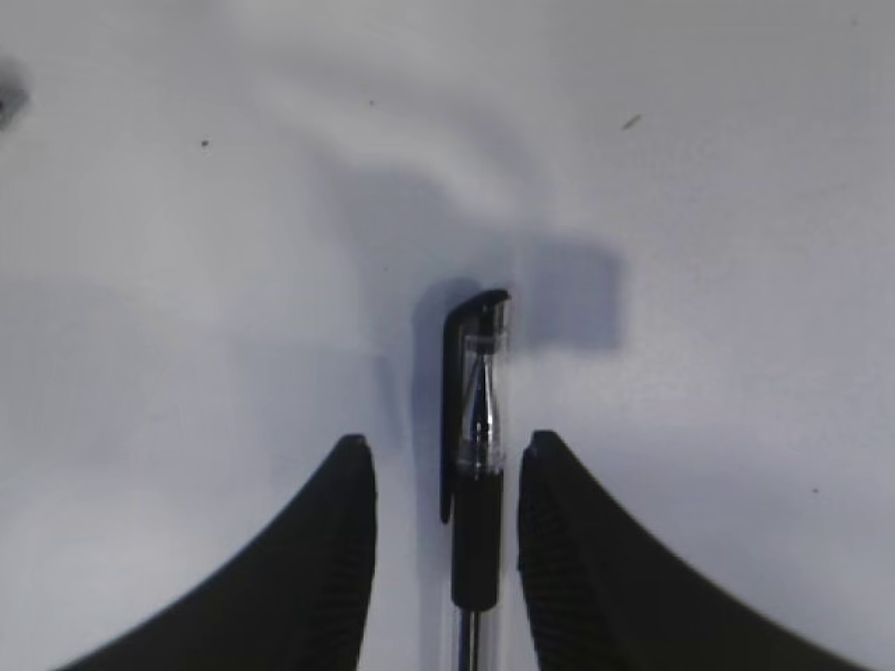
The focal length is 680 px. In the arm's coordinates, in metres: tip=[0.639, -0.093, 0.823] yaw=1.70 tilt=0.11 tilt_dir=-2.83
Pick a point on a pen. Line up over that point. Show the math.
Pen: pixel (473, 455)
Spot straight below the gripper: (444, 399)
Error right in the image ~ 0.007 m
Error up in the image ~ -0.011 m
Image right, in the arm's axes = (cos(yaw), sin(yaw)) = (cos(1.70), sin(1.70)) = (-0.129, 0.992)
Image up, in the arm's axes = (-sin(yaw), cos(yaw)) = (-0.992, -0.129)
Move = error right * image right + error up * image up = 0.007 * (-0.129, 0.992) + (-0.011) * (-0.992, -0.129) = (0.010, 0.008) m
New position = tip + move = (0.639, -0.093) + (0.010, 0.008) = (0.649, -0.085) m
Length of the move = sqrt(0.010**2 + 0.008**2) = 0.013 m
Lined up already (within 0.02 m)? 0.013 < 0.02, so yes
